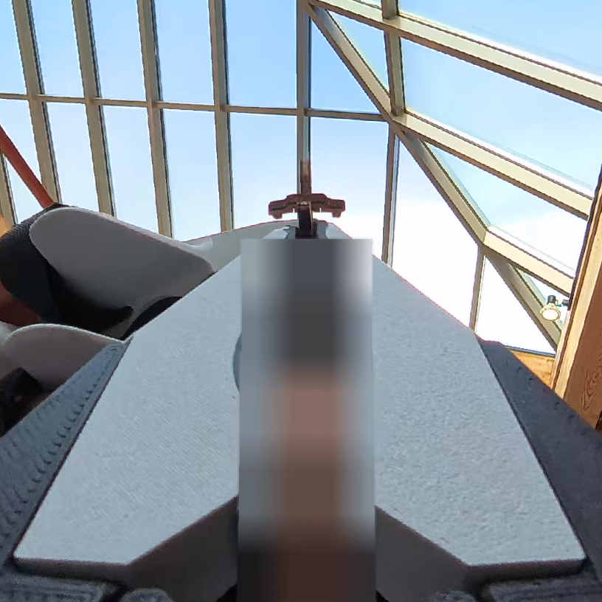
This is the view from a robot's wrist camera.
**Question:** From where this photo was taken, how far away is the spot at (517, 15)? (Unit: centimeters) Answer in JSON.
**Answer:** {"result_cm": 359.4}

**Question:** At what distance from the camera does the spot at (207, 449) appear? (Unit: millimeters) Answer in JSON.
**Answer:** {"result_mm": 79}

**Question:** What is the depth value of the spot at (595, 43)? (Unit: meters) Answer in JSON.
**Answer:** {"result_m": 3.325}

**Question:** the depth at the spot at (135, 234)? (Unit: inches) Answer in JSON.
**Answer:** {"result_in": 6.6}

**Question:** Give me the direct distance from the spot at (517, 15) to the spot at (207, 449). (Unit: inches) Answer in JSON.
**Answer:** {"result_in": 164.4}

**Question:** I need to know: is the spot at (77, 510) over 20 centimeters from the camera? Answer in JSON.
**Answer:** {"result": false}

